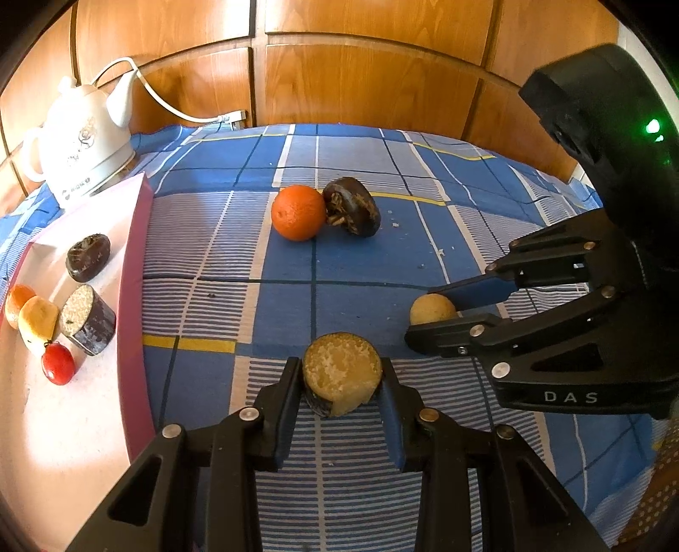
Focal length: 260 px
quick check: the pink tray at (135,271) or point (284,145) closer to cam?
Should be the pink tray at (135,271).
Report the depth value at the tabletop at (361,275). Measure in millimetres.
Roughly 170mm from the viewpoint.
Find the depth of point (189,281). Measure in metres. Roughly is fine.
That's 0.15m.
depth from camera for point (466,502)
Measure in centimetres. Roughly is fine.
I'd estimate 4cm.
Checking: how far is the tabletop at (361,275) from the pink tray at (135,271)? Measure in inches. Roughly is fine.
Roughly 6in in a straight line.
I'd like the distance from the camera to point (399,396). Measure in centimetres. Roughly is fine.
Estimated at 9cm.
